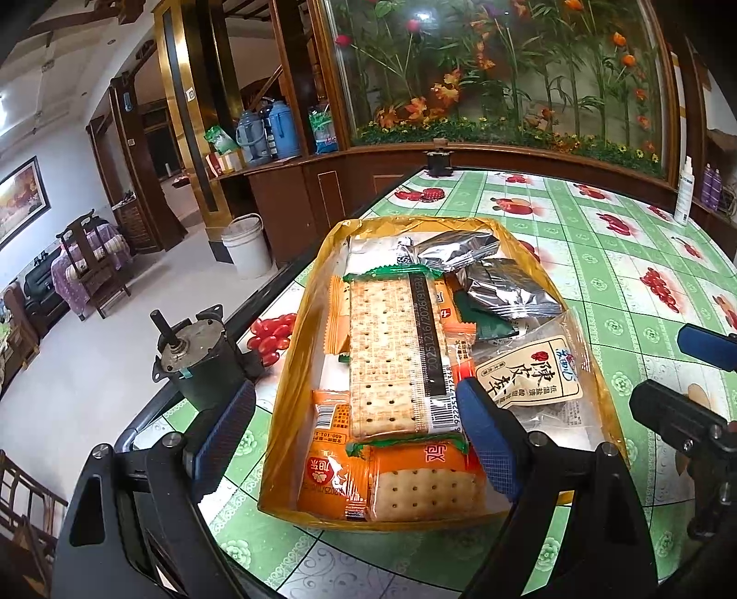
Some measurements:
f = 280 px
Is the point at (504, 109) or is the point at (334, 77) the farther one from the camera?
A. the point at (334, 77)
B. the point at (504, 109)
A
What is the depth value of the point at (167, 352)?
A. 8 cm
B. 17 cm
B
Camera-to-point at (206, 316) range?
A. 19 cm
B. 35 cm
A
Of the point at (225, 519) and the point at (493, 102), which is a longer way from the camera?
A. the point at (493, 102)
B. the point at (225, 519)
A
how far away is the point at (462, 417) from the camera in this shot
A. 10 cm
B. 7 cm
A
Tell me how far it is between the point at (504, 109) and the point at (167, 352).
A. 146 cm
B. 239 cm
A
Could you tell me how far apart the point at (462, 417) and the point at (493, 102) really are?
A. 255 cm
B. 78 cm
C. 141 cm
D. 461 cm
C
